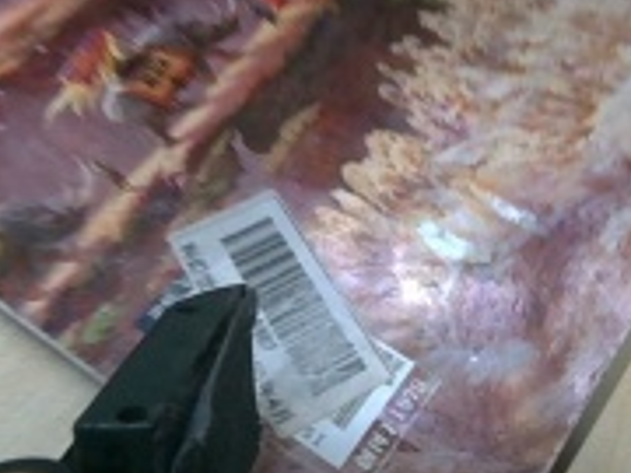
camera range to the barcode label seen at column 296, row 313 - 11.9 centimetres
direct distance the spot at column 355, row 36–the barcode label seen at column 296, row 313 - 6.0 centimetres
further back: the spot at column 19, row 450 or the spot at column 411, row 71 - the spot at column 411, row 71
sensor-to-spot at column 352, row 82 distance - 14.3 centimetres
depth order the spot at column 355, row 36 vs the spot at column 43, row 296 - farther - the spot at column 355, row 36
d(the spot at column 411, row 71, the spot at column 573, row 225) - 4.3 centimetres
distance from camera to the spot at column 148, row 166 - 13.5 centimetres
